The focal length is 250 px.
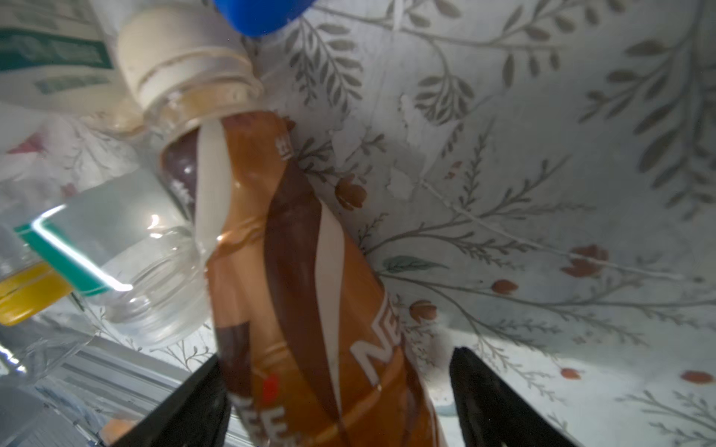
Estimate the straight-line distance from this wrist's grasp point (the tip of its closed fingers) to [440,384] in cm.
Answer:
6.0

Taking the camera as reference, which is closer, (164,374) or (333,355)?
(333,355)

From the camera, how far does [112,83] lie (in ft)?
0.246

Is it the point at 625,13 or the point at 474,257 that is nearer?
the point at 625,13

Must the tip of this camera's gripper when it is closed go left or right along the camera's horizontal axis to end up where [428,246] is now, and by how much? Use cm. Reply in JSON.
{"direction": "right", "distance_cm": 3.3}

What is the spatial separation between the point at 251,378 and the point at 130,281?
58 mm

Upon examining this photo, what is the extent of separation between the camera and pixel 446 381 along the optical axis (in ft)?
0.394

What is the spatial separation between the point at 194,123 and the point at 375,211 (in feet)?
0.202

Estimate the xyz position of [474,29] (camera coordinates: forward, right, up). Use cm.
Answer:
(6.7, 3.5, 4.8)

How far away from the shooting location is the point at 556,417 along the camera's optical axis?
11.1 centimetres

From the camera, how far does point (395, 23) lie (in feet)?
0.233

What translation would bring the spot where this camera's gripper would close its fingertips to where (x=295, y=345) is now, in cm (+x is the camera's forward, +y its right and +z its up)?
(-3.5, -1.1, 2.2)

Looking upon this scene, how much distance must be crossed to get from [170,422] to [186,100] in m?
0.074

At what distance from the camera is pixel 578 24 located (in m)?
0.062

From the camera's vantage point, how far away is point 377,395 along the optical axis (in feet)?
0.210

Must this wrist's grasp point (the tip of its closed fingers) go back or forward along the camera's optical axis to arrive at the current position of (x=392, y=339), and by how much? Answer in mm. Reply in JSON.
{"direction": "back", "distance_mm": 22}

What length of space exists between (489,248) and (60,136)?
0.194m

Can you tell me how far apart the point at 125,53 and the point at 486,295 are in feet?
0.433

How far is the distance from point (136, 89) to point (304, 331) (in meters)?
0.071

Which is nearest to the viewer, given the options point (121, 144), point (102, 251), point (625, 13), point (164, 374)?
point (625, 13)

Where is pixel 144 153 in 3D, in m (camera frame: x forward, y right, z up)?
(0.107, -0.086, 0.026)

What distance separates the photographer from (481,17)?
66 millimetres

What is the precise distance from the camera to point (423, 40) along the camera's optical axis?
0.071 m

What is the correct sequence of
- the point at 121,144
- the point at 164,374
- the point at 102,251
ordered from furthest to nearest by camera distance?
the point at 164,374, the point at 121,144, the point at 102,251

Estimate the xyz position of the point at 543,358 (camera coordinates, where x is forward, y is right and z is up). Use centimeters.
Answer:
(10.1, 8.1, -5.3)

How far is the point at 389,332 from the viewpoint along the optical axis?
0.236 feet

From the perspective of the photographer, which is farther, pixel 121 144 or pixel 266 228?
pixel 121 144
